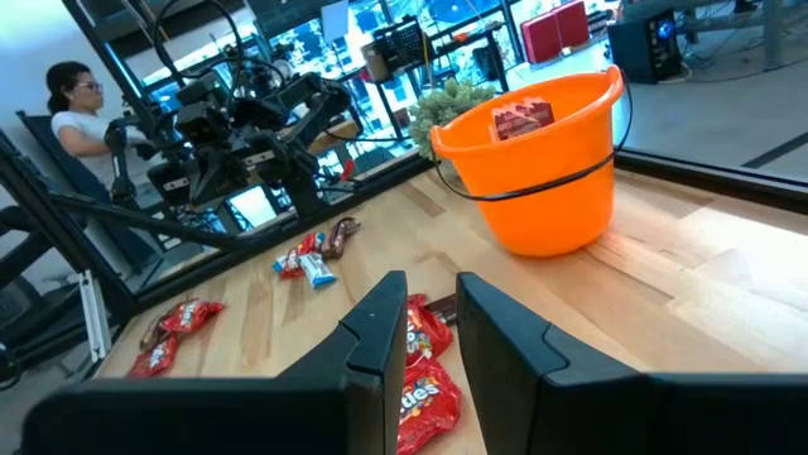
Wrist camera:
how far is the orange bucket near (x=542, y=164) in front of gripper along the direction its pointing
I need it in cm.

21.7cm along the approach axis.

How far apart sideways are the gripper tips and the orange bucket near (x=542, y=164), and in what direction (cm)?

That's 9.7cm right.

